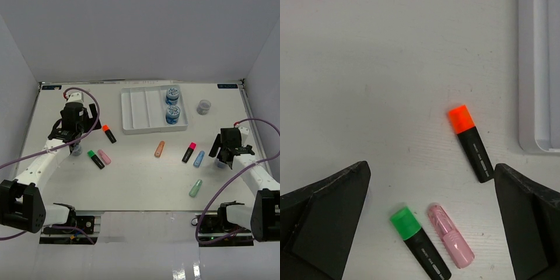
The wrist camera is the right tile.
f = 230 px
Am I to the right of the green-capped at 419,242, meaning I should slide left? Yes or no?
yes
distance from camera to the green-capped at 419,242? I need it in m.
0.275 metres
